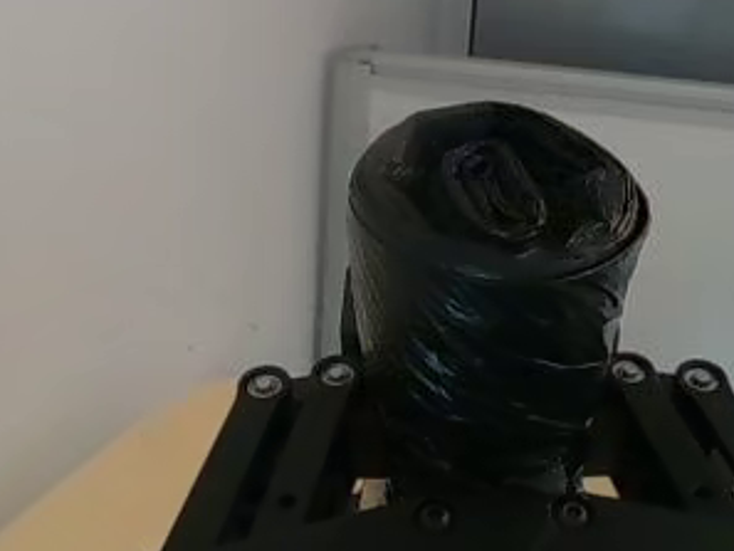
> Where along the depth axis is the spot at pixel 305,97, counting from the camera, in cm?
82.5 cm
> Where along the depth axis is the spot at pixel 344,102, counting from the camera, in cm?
85.2 cm
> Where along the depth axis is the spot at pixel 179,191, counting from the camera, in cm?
67.3 cm
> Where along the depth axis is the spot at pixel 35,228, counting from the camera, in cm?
54.7 cm
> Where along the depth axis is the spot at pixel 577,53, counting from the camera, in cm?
112.6 cm
